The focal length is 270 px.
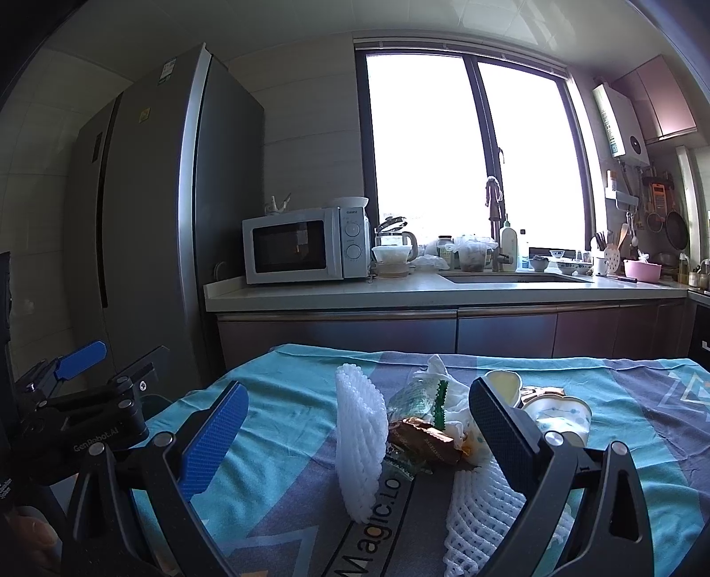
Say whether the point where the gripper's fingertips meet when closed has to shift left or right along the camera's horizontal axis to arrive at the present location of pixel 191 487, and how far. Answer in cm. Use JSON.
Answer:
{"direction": "left", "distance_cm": 5.0}

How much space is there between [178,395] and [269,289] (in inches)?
19.80

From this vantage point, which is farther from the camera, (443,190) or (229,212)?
(443,190)

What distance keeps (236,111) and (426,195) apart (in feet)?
3.291

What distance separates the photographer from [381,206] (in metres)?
1.313

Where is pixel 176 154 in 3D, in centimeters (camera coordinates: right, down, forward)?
(-55.0, -46.7, 59.7)

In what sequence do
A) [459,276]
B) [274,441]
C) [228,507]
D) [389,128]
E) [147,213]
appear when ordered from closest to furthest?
[228,507] → [274,441] → [147,213] → [459,276] → [389,128]

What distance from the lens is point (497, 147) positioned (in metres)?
1.172

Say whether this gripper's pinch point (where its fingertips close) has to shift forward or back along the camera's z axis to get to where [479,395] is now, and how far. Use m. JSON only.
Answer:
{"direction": "back", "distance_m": 0.033}

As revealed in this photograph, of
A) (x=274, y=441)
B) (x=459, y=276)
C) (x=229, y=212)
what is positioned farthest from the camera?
(x=459, y=276)

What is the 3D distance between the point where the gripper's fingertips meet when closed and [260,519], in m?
0.163

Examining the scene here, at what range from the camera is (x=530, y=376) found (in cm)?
36.1

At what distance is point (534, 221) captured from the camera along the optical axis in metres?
1.254

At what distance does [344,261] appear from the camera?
0.910 meters

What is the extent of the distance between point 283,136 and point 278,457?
1.413 meters

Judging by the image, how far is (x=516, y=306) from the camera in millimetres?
682

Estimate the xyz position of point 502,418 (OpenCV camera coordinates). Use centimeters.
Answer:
(4.9, 3.7, 7.6)

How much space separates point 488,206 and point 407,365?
2.667 feet

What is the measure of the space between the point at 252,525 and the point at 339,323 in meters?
0.599

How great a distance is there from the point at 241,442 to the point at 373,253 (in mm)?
887

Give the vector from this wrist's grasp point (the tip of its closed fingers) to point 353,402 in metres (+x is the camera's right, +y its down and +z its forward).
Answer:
(-0.003, 0.019, 0.024)

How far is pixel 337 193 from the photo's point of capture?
121.3 cm

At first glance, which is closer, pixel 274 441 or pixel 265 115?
pixel 274 441

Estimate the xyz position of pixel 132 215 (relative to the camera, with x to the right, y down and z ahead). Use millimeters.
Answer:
(-760, -311, 648)

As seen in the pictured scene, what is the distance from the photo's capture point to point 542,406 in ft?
0.726

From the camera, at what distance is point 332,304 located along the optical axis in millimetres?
733
